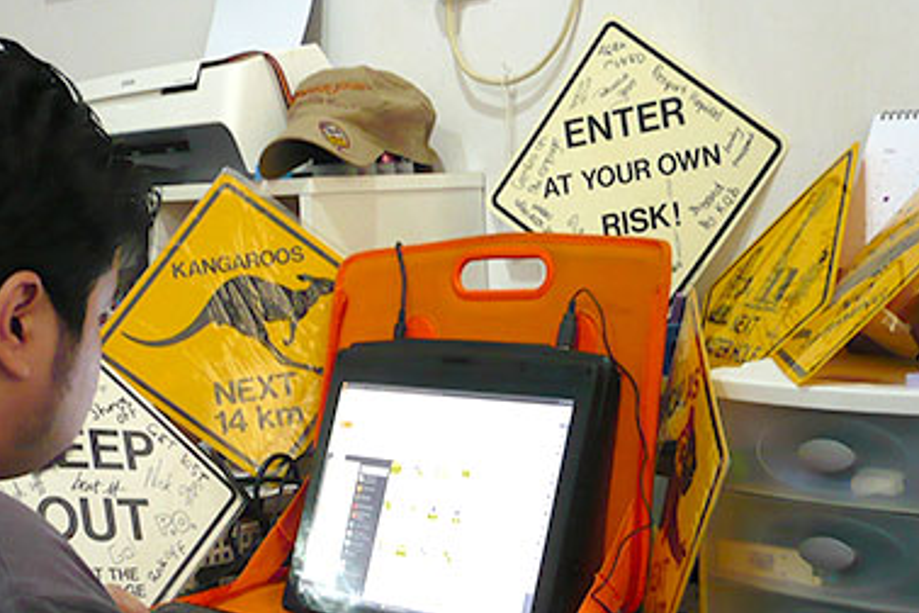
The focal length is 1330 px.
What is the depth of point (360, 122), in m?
1.686
